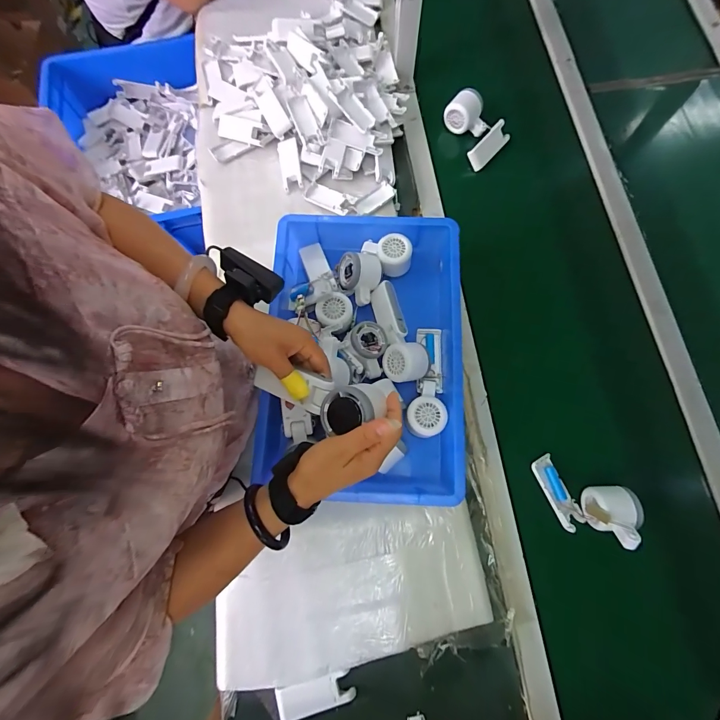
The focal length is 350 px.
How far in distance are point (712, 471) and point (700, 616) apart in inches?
8.69

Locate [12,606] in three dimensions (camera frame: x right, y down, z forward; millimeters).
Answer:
(-187, 133, 189)

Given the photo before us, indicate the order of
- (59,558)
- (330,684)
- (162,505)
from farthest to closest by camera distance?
(330,684) → (162,505) → (59,558)

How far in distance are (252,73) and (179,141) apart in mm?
305

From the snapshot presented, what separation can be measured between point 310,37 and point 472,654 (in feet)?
3.486

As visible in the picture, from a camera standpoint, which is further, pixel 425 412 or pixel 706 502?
pixel 706 502

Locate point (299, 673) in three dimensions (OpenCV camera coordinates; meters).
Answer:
(-0.080, 0.422, 0.468)

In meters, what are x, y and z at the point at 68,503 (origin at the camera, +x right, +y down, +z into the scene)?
(-0.188, 0.092, 0.225)

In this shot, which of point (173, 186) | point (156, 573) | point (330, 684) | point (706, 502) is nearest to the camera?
point (156, 573)

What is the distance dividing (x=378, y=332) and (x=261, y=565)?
1.256 ft

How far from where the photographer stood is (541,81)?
0.755 m

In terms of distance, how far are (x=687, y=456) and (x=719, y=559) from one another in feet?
0.540

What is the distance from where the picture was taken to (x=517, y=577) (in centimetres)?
49.8

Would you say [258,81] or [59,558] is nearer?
[59,558]

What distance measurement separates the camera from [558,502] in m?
0.509

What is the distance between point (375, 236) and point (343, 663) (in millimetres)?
622

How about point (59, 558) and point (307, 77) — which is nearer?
point (59, 558)

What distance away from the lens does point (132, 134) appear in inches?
35.99

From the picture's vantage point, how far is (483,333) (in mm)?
819

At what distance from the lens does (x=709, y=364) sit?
0.608m

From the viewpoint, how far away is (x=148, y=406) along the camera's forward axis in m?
0.275

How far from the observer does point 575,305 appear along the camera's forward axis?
29.12 inches

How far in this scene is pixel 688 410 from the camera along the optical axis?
1.851 ft
